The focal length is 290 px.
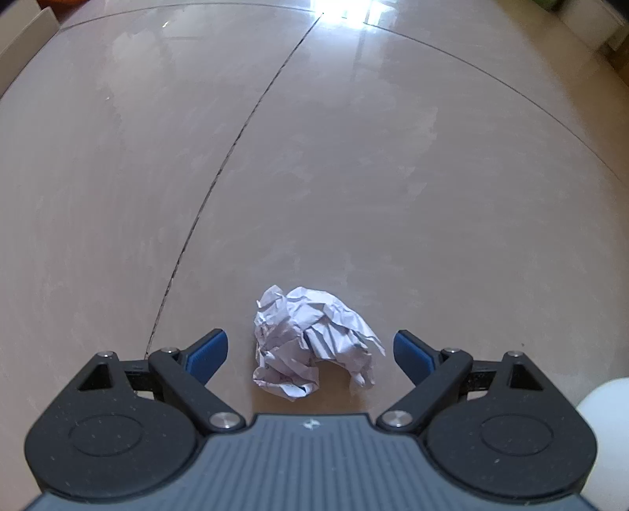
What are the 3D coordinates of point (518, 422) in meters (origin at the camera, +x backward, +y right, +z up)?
(-0.048, 0.048, -0.037)

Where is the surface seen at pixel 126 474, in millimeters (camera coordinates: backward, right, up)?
(-35, -36, -40)

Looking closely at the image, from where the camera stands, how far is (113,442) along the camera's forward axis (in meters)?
0.043

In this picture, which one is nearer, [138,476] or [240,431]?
[138,476]

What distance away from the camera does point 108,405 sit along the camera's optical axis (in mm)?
54

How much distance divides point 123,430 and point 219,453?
0.024 meters

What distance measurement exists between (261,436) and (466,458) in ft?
0.144

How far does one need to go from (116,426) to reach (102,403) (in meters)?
0.012

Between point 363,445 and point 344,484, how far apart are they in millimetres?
12

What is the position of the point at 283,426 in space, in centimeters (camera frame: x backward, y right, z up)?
(-5.9, -0.7, -3.7)

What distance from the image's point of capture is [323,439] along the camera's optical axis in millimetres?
55

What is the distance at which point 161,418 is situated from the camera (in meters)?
0.055

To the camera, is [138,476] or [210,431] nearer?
[138,476]

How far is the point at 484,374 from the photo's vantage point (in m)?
0.083

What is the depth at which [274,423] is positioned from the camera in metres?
0.060

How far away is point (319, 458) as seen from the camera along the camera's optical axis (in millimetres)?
49

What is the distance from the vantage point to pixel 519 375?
2.97 inches

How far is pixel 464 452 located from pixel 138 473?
6.5 centimetres

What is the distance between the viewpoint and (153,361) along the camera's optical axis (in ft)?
0.270
